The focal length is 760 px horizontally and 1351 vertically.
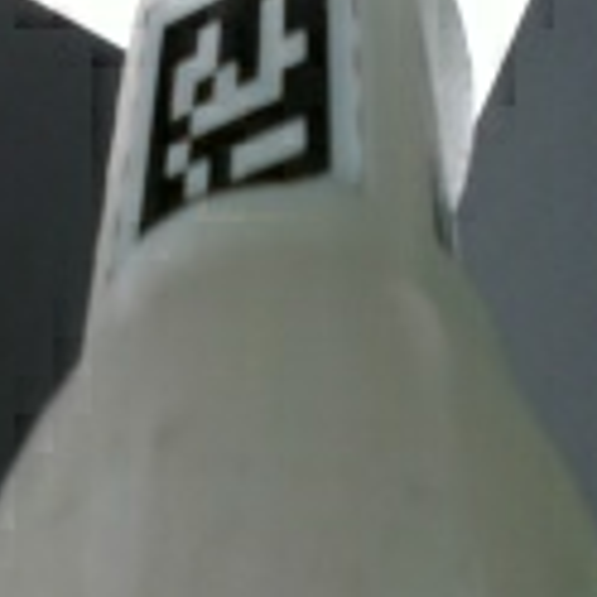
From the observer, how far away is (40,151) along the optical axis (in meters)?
0.248

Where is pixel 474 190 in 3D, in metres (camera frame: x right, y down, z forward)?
(0.059, -0.021, 0.264)

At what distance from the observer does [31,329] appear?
0.279 metres

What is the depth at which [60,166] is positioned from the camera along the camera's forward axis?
0.822 ft

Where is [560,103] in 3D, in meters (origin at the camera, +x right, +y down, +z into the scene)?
(0.083, -0.035, 0.252)

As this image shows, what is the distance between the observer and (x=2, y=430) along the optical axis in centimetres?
30.1

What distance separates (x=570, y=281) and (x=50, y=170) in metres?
0.183

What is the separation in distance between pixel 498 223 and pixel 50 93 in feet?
0.504

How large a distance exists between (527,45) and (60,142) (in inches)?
5.93

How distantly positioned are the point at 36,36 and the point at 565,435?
21.8 cm

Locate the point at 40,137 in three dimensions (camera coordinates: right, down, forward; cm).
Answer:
(-8.6, -3.0, 24.6)

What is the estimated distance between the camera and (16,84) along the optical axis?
9.31 inches

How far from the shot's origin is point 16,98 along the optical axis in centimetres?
23.9

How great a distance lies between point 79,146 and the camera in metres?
0.248

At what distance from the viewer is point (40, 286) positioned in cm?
27.2

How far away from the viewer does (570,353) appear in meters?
0.297
